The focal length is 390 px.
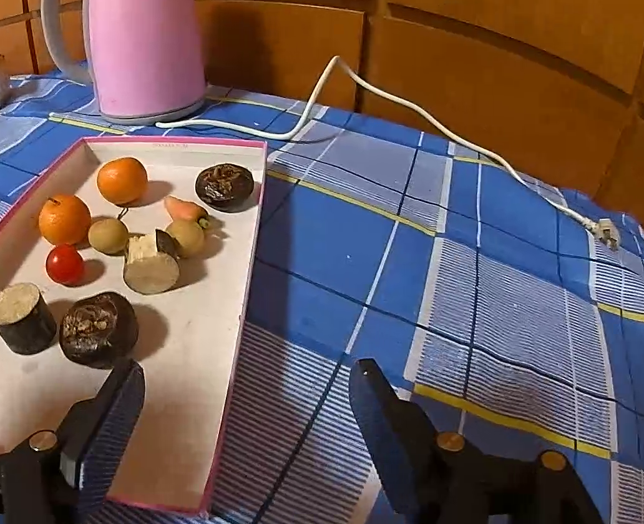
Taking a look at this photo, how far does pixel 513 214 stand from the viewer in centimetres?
36.8

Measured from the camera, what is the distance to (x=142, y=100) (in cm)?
38.6

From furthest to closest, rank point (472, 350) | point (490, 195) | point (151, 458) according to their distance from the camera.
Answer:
point (490, 195), point (472, 350), point (151, 458)

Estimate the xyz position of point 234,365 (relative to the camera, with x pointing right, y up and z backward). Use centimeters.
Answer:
(-4.0, -4.8, -17.0)

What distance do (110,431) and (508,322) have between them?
0.268m

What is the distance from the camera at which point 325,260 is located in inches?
10.99

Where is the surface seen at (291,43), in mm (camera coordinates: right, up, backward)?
(-30, 309, -483)

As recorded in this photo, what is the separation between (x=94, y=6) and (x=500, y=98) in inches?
20.17

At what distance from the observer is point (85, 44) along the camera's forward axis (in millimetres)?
346

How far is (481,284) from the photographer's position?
0.949 feet

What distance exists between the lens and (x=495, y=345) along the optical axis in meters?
0.245

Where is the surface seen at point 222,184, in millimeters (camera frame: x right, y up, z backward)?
(-75, 59, -282)

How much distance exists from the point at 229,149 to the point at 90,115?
0.266 meters

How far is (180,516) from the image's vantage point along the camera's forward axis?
0.434 ft

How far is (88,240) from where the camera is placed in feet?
0.806

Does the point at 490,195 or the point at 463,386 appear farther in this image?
the point at 490,195

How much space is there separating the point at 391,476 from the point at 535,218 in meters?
0.364

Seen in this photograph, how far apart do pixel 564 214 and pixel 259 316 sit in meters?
0.342

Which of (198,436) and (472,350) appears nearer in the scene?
(198,436)

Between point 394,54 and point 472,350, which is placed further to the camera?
point 394,54

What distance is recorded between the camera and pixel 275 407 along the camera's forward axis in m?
0.186

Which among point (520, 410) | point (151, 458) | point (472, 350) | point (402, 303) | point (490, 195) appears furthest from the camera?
point (490, 195)

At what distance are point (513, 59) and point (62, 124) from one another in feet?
1.970
